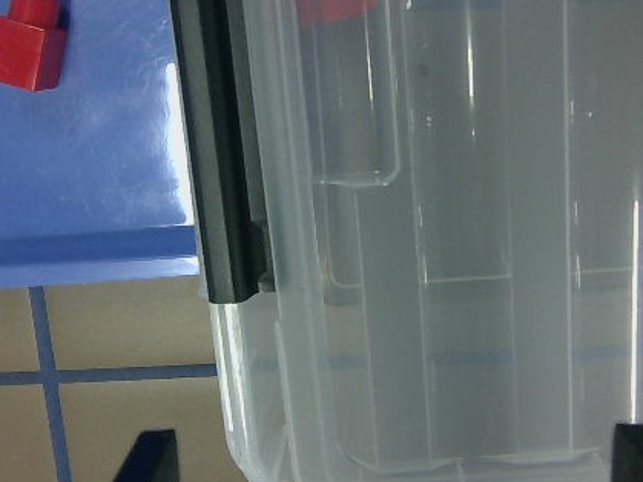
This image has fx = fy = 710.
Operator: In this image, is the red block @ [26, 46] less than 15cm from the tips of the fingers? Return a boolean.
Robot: false
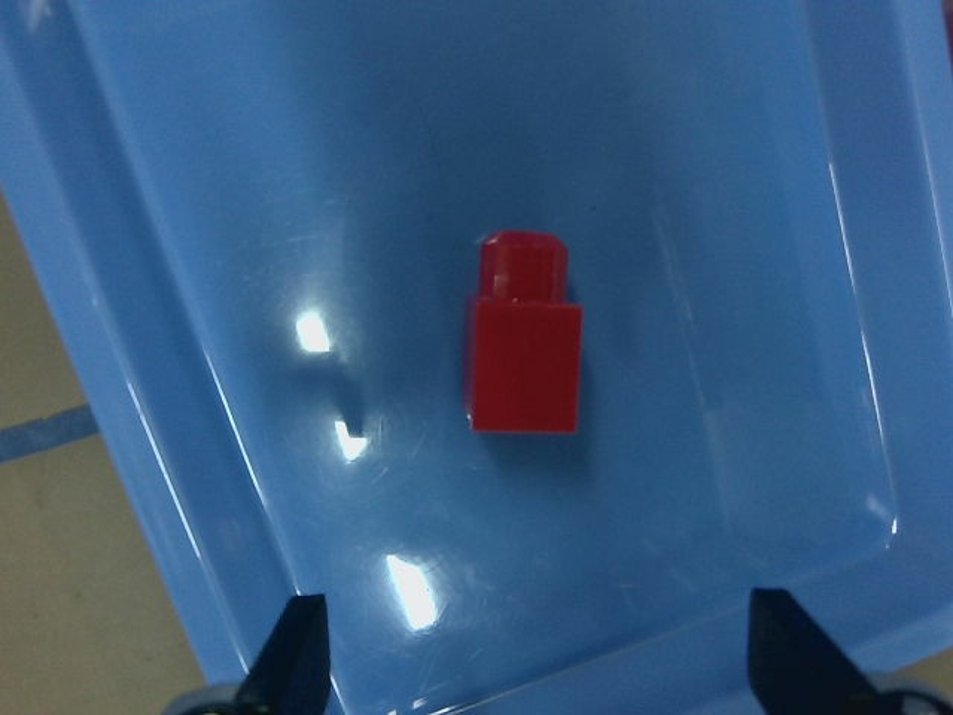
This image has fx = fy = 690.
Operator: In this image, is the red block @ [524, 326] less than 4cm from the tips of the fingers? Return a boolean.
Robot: false
